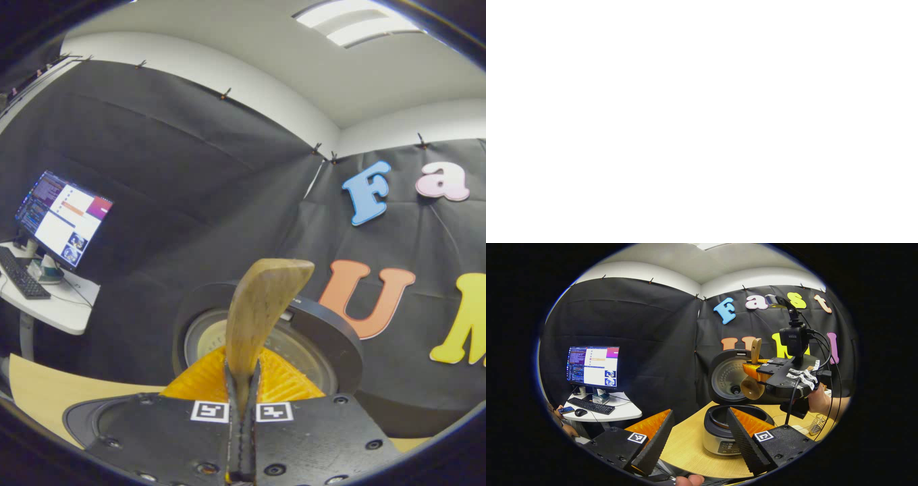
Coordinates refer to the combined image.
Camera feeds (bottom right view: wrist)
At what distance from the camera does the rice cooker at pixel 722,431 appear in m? About 0.221 m.
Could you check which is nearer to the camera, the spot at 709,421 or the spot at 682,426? The spot at 709,421.
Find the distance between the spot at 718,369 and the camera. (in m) About 0.369 m.
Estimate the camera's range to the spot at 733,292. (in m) About 0.887 m.
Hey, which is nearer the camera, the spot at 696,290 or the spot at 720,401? The spot at 720,401.
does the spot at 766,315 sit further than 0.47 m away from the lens Yes.
